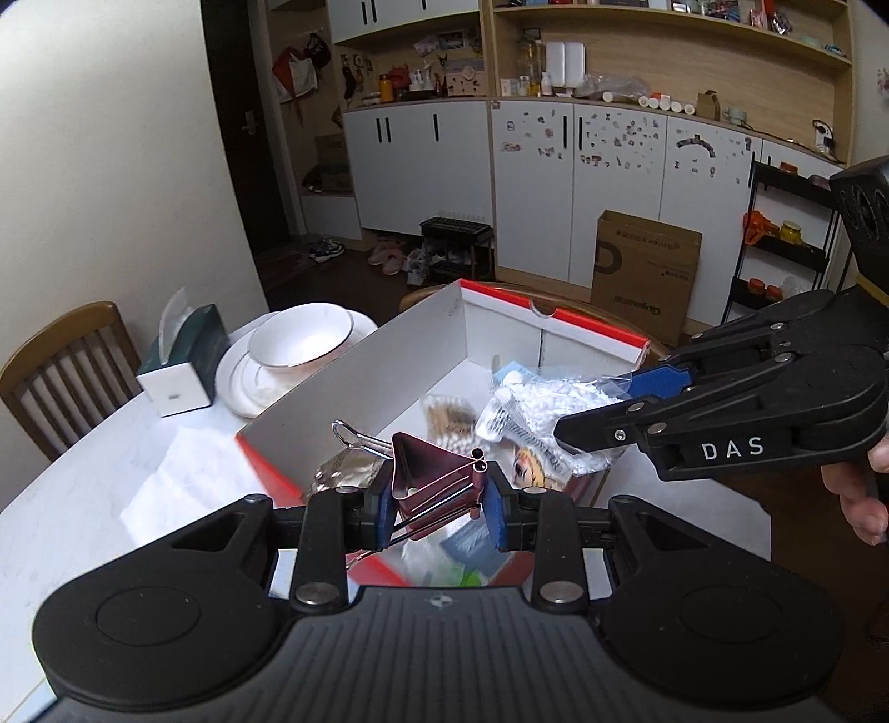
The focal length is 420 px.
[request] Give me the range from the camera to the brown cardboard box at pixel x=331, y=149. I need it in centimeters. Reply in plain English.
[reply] The camera is 239.0 cm from the brown cardboard box at pixel x=331, y=149.
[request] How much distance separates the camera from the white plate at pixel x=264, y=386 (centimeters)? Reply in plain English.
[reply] Its depth is about 44.5 cm.
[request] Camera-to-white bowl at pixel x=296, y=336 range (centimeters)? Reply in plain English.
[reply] Depth: 44.9 cm.
